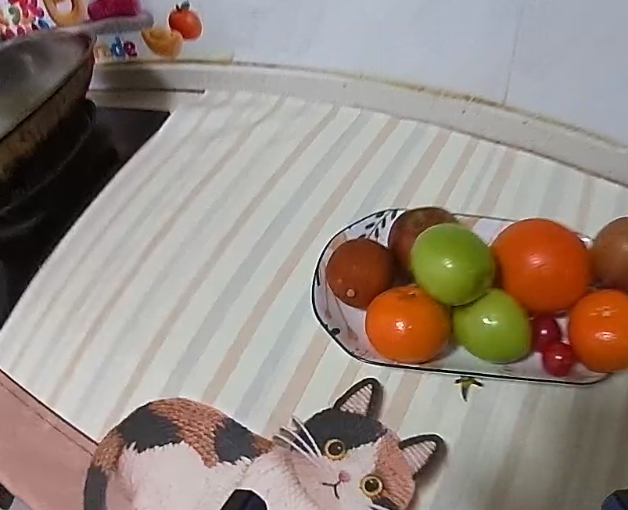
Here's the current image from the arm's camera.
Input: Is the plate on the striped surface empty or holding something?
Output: Holding fruit
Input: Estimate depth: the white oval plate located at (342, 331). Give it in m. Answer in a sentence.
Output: The white oval plate located at (342, 331) sits 0.371 m from the camera.
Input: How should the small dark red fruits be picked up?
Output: Gently, with a light grip
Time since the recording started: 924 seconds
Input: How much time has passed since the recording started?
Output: 924 seconds
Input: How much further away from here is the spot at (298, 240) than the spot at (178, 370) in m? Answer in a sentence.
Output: From the viewpoint, the spot at (298, 240) is farther than the spot at (178, 370) by approximately 0.068 m.
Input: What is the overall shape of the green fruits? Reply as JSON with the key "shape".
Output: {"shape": "round"}
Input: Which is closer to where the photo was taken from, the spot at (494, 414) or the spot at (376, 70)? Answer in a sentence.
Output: In this photo, of the spot at (494, 414) and the spot at (376, 70), the one closer to the camera is the spot at (494, 414).
